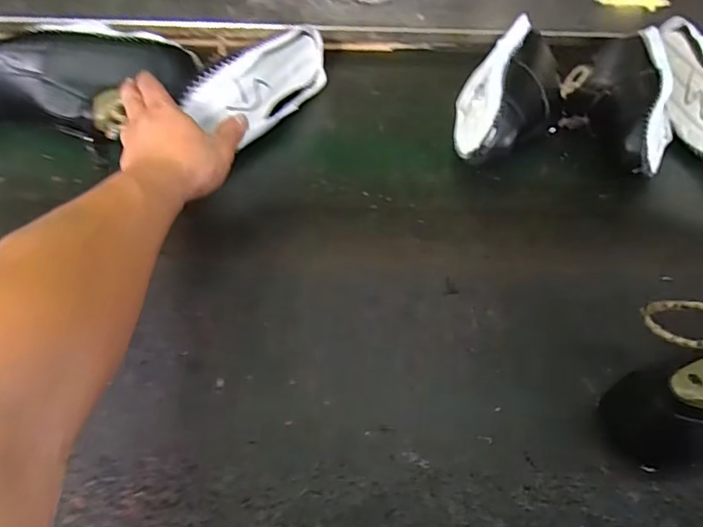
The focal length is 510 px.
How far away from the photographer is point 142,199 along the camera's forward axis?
33.3 cm

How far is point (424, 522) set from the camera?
0.309m

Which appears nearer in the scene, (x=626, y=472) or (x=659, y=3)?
(x=626, y=472)

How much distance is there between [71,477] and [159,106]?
11.59 inches

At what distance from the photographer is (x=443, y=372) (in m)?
0.382

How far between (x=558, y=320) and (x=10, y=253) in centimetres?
38.1

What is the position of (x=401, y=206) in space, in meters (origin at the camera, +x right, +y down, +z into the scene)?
(0.050, -0.055, 0.505)

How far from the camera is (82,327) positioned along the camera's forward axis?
0.757 ft

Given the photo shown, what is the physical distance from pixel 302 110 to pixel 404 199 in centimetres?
19.0

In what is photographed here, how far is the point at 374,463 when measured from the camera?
33.5 cm

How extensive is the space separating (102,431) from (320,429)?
151 millimetres

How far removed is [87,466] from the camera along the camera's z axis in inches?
12.92

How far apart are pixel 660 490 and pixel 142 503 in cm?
34.0

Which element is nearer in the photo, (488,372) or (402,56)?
(488,372)

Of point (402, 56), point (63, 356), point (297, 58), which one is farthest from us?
point (402, 56)

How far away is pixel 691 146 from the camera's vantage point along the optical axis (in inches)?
22.53

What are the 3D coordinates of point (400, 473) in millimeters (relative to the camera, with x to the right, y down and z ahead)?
(33, 141, 330)

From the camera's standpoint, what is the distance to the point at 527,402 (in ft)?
1.210

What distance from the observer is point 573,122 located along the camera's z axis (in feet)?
1.912

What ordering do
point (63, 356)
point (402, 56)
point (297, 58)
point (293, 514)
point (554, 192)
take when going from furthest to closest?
point (402, 56), point (297, 58), point (554, 192), point (293, 514), point (63, 356)

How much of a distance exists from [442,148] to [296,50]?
0.208m

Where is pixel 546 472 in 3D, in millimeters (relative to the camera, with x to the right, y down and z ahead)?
(132, 142, 332)

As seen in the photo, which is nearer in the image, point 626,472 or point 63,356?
point 63,356
